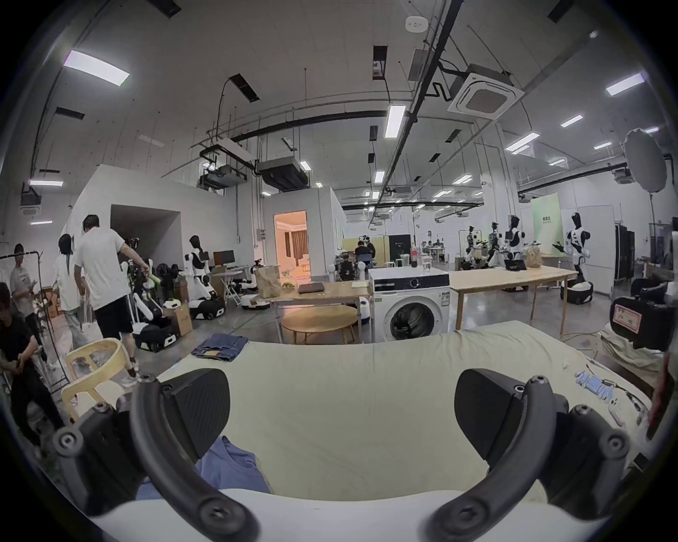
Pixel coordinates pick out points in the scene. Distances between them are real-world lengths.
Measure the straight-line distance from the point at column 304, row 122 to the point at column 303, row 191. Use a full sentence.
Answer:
Taking depth into account, the point at column 304, row 122 and the point at column 303, row 191 are 297 cm apart.
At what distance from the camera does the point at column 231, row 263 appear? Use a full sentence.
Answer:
The z-distance from the camera to the point at column 231, row 263 is 504 cm.
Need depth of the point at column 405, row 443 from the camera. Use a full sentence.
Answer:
In this image, the depth of the point at column 405, row 443 is roughly 38 cm.
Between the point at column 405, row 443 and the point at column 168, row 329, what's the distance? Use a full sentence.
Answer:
The Euclidean distance from the point at column 405, row 443 to the point at column 168, row 329 measures 290 cm.
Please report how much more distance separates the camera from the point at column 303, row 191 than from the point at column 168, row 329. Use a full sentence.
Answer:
The offset in depth of the point at column 303, row 191 relative to the point at column 168, row 329 is 408 cm.
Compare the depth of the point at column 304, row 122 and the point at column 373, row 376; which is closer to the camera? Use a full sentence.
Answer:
Out of the point at column 304, row 122 and the point at column 373, row 376, closest to the camera is the point at column 373, row 376.
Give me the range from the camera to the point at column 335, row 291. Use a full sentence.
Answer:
The point at column 335, row 291 appears at a camera distance of 162 cm.
